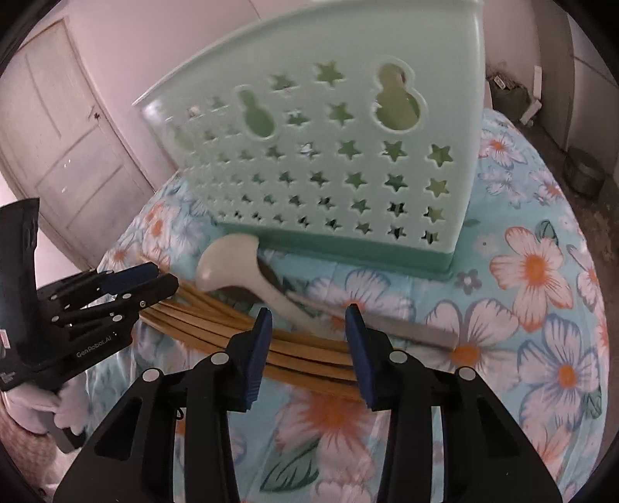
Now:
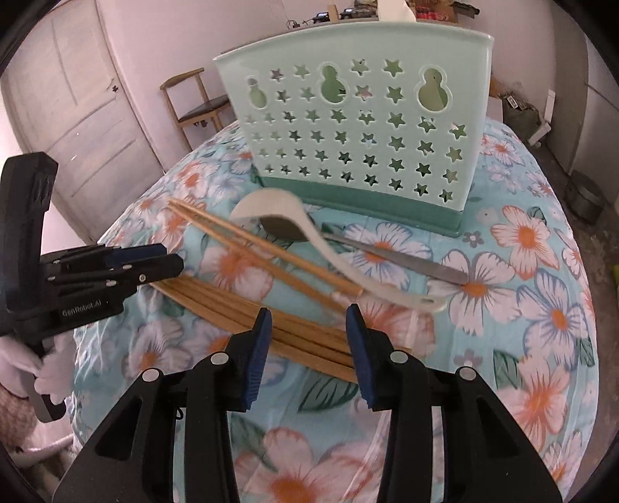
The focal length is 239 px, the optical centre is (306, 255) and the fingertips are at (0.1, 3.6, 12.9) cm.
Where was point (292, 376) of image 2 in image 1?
[252, 458]
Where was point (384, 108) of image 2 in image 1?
[329, 136]
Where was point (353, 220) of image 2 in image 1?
[318, 272]
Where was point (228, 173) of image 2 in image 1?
[189, 217]
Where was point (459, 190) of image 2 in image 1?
[448, 230]
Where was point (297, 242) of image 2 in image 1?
[257, 303]
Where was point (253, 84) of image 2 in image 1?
[175, 127]
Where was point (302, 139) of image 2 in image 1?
[243, 183]
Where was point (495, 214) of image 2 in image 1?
[496, 243]
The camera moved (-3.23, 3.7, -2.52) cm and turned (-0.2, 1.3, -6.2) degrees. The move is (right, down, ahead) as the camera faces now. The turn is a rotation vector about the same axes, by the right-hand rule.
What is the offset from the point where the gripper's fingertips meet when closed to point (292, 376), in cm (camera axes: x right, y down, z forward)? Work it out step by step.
Match in image 1: (252, 458)
Lens distortion: too large to triangulate
Depth ~ 11.2 cm
Right of the camera ~ -0.7 cm
Down from the camera ~ 6.2 cm
Offset = (right, down, depth) - fingertips = (-0.7, 6.2, 11.2) - (0.1, 3.6, 12.9) = (-0.8, 2.6, -1.7) cm
Between the fingers? no
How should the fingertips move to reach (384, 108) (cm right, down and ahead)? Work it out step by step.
Match in image 1: (329, 136)
Lens distortion: too large to triangulate
Depth ~ 11.2 cm
Right of the camera ~ 4.5 cm
Down from the camera ~ -8.4 cm
Offset = (right, down, depth) - fingertips = (4.5, -8.4, 11.2) - (0.1, 3.6, 12.9) = (4.4, -12.0, -1.7) cm
Between the fingers? no
